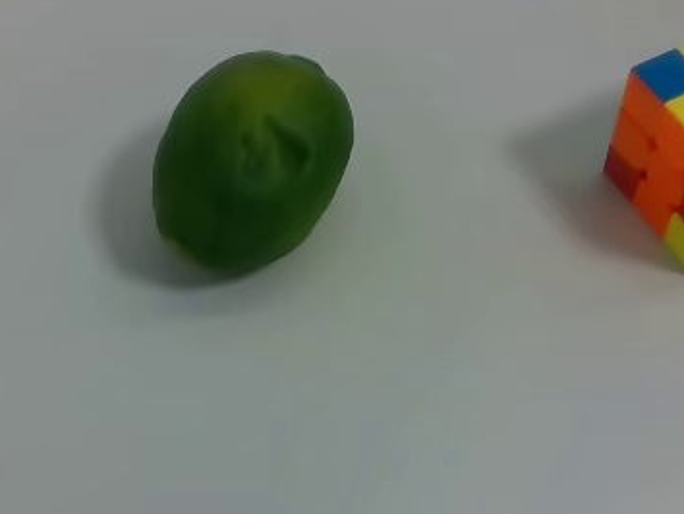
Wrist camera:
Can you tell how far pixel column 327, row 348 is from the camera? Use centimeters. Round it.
36 centimeters
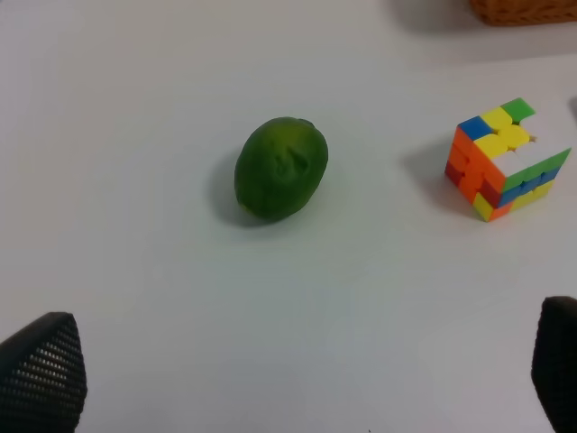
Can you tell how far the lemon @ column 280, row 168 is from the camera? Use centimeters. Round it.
31 centimeters
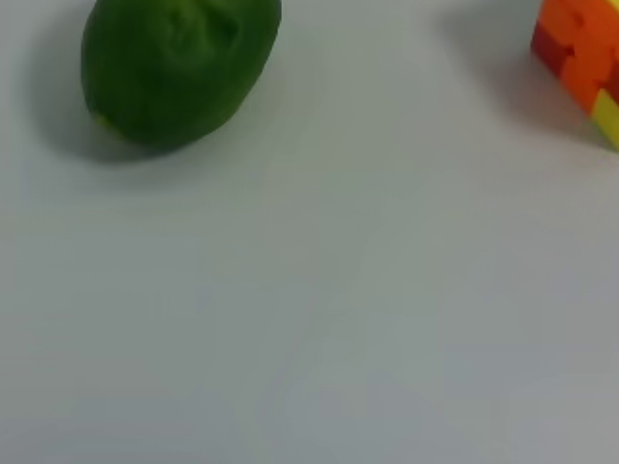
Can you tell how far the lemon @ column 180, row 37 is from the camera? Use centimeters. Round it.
31 centimeters
